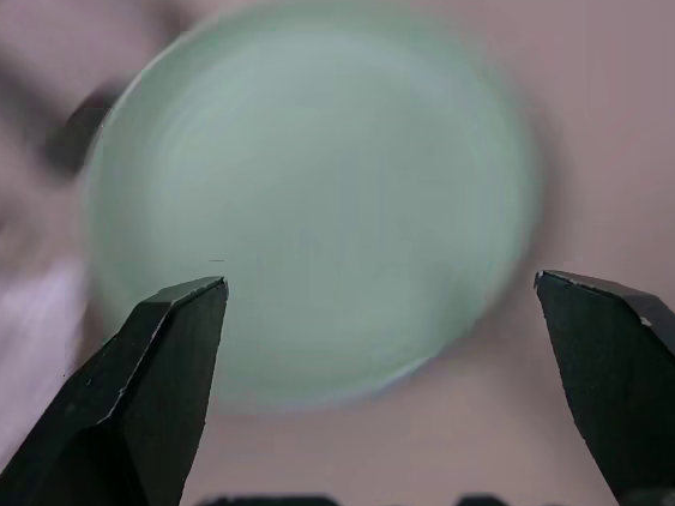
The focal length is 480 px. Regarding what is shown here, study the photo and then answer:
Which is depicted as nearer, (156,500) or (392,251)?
(156,500)

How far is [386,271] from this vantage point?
19.9 centimetres

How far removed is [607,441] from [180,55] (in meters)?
0.243

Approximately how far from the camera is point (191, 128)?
0.229 metres

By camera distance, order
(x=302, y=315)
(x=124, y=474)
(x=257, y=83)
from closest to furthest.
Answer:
(x=124, y=474)
(x=302, y=315)
(x=257, y=83)

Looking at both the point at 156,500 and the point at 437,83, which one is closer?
the point at 156,500

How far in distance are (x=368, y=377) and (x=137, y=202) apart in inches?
5.43

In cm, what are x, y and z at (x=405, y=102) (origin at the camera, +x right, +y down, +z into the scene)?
(3.4, -7.4, 23.1)

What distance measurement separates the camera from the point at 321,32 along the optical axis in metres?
0.237

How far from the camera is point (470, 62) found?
226mm

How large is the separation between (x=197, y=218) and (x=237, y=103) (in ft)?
0.208

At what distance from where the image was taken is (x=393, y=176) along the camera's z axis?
22.0cm

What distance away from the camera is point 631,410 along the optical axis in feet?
0.243

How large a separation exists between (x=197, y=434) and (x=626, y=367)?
0.073 meters

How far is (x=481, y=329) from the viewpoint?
18.8 cm

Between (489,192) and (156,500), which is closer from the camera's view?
(156,500)

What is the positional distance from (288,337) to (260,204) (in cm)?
6.5

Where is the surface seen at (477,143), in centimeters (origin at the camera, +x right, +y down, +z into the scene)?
(6.5, -5.1, 21.7)

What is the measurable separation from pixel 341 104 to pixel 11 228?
17.6 centimetres

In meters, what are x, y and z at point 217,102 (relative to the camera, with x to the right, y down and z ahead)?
(-0.060, -0.076, 0.233)

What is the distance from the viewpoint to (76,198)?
0.233m

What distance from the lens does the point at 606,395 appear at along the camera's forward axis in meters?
0.080

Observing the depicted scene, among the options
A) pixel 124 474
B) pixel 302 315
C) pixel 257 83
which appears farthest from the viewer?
pixel 257 83
